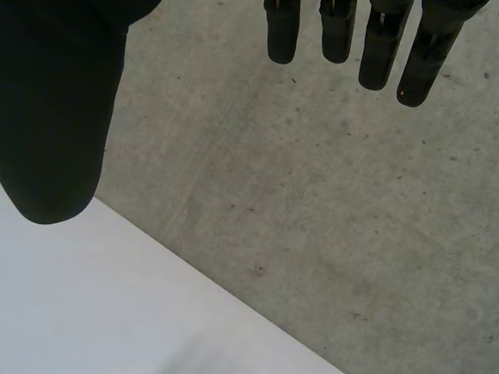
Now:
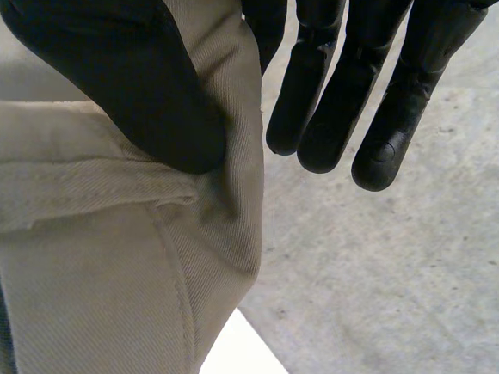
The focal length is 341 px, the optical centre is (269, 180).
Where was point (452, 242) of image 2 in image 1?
[413, 149]
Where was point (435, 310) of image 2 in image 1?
[411, 220]
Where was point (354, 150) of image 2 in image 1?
[295, 80]
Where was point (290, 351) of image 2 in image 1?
[278, 306]
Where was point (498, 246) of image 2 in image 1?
[455, 141]
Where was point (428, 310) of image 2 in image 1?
[405, 222]
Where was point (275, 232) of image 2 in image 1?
[233, 188]
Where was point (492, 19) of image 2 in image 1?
out of view
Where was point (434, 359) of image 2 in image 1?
[420, 268]
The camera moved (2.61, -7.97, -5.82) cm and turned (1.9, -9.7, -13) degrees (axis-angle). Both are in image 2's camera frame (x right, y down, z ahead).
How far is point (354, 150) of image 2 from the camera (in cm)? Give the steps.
Match in image 1: (295, 80)
Lens distortion: small
Corrected for the turn = (295, 80) rotated by (-1.9, 9.7, 13) degrees = (375, 104)
Shift in y = 104 - 150 = -46 px
Pixels from centre = 104 - 180 = -76 px
Depth = (focal length · move down - pixels from centre · move ahead) / shift = (341 · (-7.97) - (-76) · (-5.82)) / (-46) = (-2717.77 - 442.32) / (-46) = -3160.09 / (-46) = 68.7 cm
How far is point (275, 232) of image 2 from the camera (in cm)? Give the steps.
Match in image 1: (233, 188)
Lens distortion: small
Corrected for the turn = (233, 188) rotated by (-1.9, 9.7, 13) degrees = (288, 197)
Shift in y = 197 - 232 = -35 px
Pixels from centre = 197 - 180 = 17 px
Depth = (focal length · move down - pixels from centre · move ahead) / shift = (341 · (-7.97) - 17 · (-5.82)) / (-35) = (-2717.77 - (-98.94)) / (-35) = -2618.83 / (-35) = 74.8 cm
